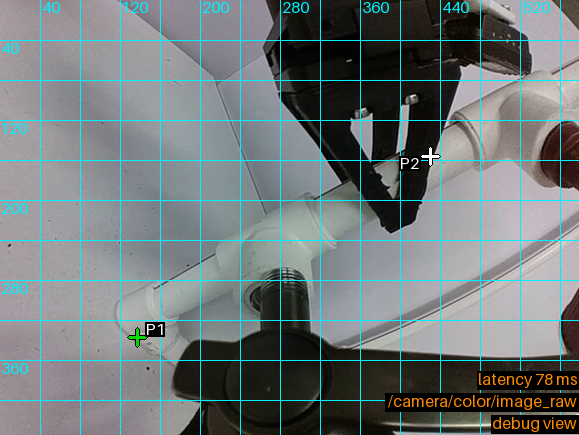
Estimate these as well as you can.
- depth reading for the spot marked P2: 125 mm
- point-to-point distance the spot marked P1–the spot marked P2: 233 mm
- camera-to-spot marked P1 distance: 213 mm
